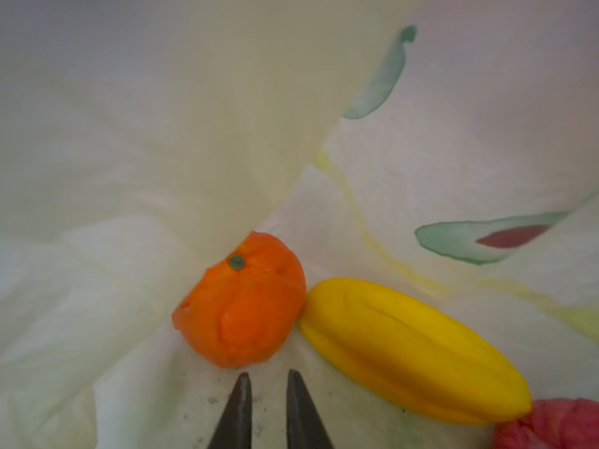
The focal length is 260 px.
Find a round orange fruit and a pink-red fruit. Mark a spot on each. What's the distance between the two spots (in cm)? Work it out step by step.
Round orange fruit: at (245, 304), depth ≈ 13.2 cm
Pink-red fruit: at (569, 430), depth ≈ 11.4 cm
Gap in the image plane ≈ 15.0 cm
Depth gap = 13.2 − 11.4 = 1.8 cm
Total distance = √(gap in the image plane² + depth gap²) = √(15.0² + 1.8²) = 15.1 cm
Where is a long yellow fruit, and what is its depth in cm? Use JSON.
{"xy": [411, 353], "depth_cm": 13.4}
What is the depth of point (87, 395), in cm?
14.2
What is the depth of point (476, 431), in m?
0.160
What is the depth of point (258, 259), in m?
0.147
